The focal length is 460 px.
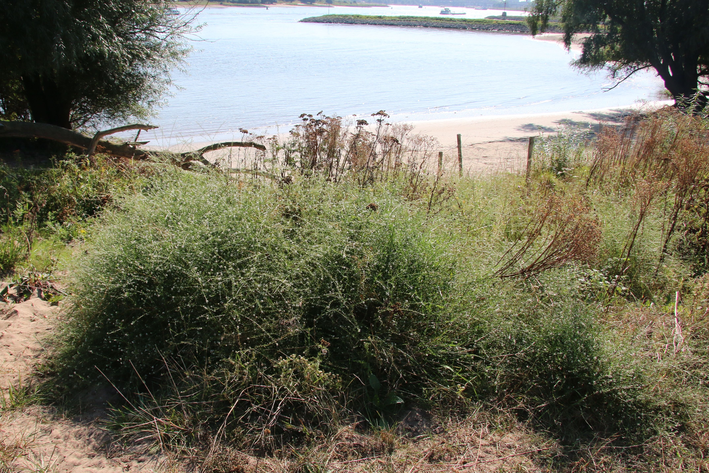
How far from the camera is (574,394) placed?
3.17 metres

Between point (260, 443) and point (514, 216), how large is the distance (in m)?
3.70

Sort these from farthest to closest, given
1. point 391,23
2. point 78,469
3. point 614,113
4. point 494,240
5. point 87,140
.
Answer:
1. point 391,23
2. point 614,113
3. point 87,140
4. point 494,240
5. point 78,469

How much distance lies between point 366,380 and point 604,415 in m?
1.57

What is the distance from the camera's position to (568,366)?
10.3 ft

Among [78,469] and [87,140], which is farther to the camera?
[87,140]

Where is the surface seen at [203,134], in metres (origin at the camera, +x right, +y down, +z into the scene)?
(-4.33, -2.92, 13.31)

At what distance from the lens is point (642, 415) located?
2934 millimetres

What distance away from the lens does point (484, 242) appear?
4.59 m

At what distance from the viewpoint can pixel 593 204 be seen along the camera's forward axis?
18.1 feet

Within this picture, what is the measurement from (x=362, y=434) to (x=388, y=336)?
25.9 inches

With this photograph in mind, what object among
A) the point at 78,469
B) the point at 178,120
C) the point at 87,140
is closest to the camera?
the point at 78,469

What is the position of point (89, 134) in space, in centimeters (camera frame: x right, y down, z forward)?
(-512, -197, 896)

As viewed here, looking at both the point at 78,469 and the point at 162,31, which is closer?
the point at 78,469

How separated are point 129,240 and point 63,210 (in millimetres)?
2988

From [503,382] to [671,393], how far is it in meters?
1.03

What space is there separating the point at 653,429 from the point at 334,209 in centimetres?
265

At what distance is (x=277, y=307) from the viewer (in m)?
3.23

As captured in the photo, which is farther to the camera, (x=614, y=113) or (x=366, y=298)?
(x=614, y=113)

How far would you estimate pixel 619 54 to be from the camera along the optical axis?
1869 centimetres

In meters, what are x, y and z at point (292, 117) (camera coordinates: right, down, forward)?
(-2.22, -4.27, 16.70)

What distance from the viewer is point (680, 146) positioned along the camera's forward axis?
530cm

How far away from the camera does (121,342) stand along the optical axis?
326cm
